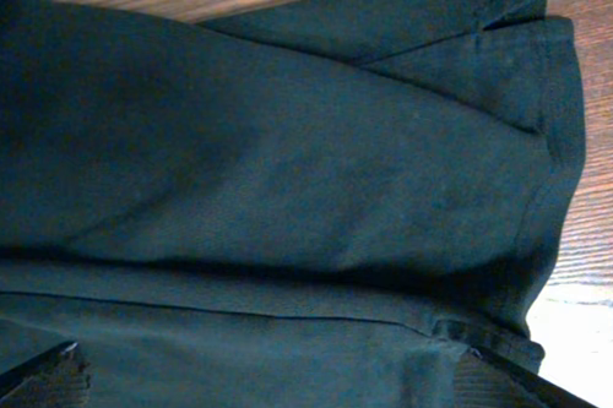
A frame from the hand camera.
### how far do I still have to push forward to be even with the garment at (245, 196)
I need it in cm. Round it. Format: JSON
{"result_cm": 12}

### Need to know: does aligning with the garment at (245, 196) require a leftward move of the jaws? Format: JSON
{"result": true}

